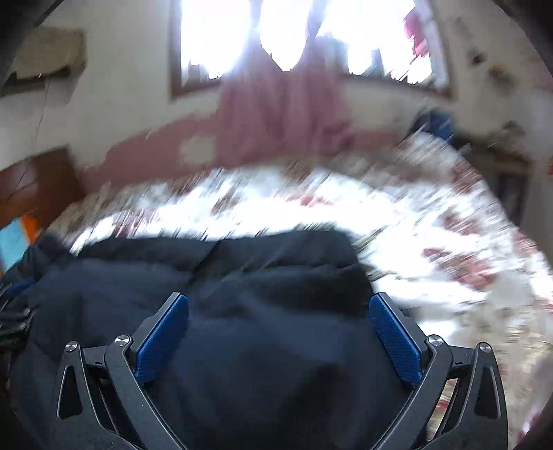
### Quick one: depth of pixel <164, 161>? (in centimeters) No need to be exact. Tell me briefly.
The range from the camera to pixel <164, 161> is 103 centimeters.

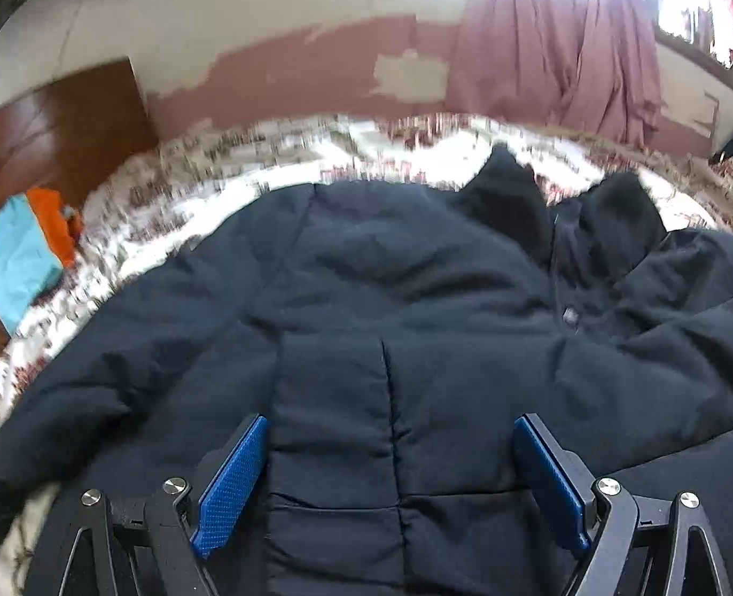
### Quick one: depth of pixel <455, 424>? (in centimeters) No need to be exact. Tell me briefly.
The range from the camera to pixel <455, 424> is 12 centimeters.

